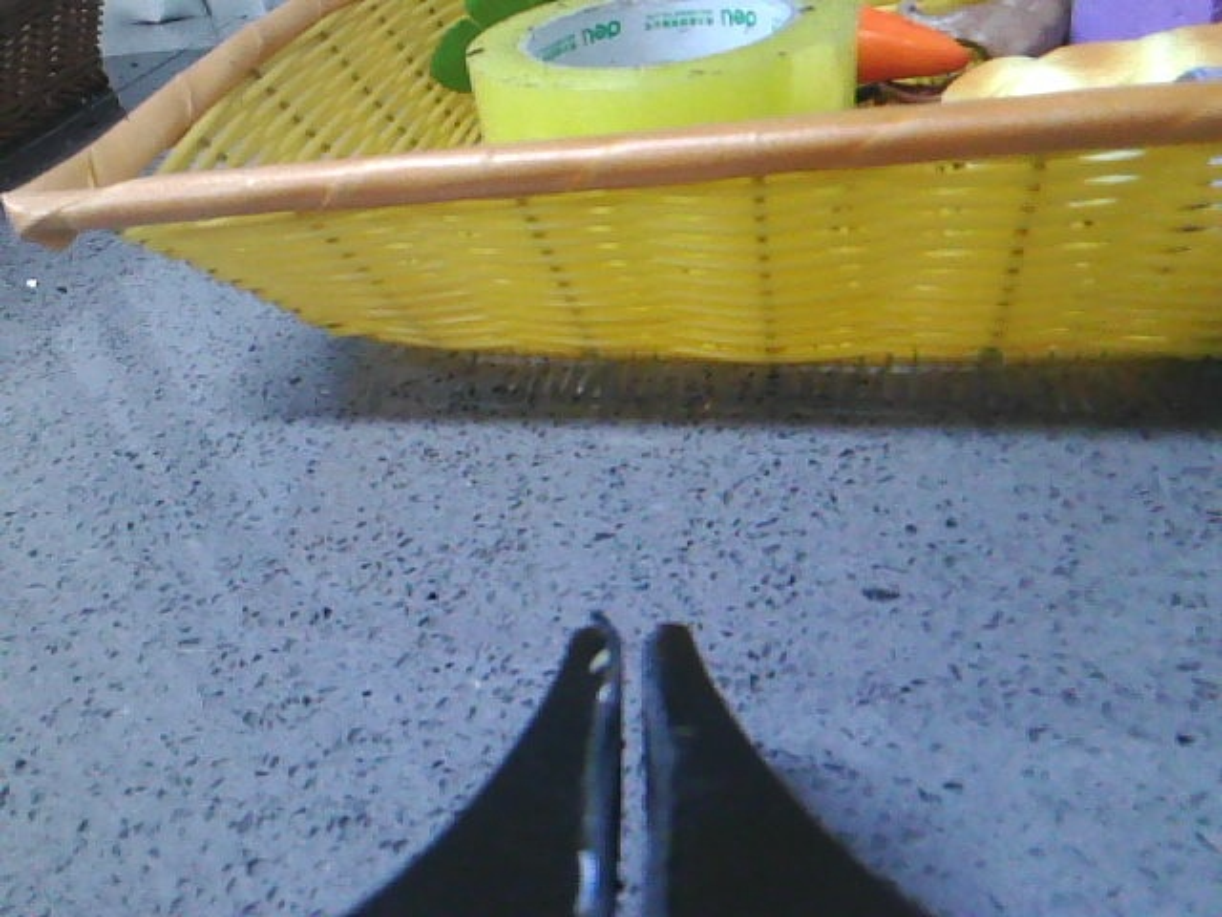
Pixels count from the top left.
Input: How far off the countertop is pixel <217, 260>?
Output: 1.8 inches
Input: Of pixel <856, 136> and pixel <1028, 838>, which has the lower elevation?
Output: pixel <1028, 838>
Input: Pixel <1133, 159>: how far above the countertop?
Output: 2.6 inches
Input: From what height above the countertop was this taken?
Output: 5.3 inches
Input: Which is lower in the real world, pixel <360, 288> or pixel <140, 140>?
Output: pixel <360, 288>
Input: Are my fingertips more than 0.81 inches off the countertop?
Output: yes
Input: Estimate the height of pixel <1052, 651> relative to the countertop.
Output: 0.0 inches
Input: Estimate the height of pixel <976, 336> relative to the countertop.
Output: 0.7 inches
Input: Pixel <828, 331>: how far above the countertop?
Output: 0.8 inches
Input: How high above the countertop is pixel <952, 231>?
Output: 2.0 inches
